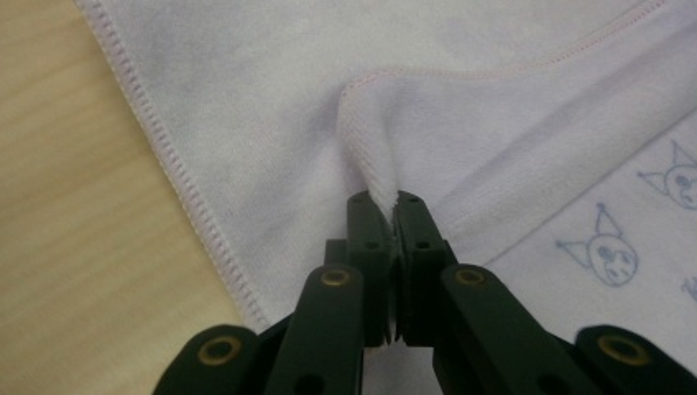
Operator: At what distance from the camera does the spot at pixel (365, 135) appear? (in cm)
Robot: ~11.7 centimetres
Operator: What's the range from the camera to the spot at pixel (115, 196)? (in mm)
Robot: ~114 millimetres
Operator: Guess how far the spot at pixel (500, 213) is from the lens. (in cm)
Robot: ~12.4 centimetres
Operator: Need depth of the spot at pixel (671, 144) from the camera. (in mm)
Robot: ~166 millimetres
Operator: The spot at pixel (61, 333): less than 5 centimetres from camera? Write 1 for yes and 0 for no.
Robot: 0
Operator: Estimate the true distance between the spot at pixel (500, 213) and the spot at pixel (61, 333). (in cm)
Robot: ~13.8 centimetres
